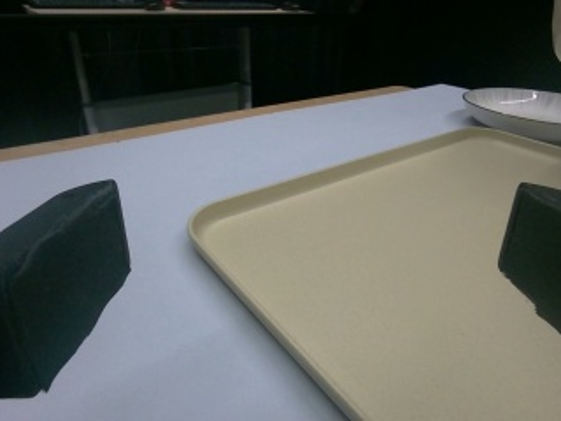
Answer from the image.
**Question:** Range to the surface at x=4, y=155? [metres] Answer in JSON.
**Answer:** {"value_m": 0.42}

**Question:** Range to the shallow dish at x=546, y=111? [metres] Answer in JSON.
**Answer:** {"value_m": 0.49}

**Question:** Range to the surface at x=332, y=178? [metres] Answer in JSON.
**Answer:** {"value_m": 0.33}

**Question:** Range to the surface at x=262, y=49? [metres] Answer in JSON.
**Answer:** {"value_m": 1.65}

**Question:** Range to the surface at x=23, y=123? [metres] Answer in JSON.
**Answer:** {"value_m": 1.52}

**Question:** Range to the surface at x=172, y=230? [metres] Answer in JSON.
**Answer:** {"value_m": 0.27}

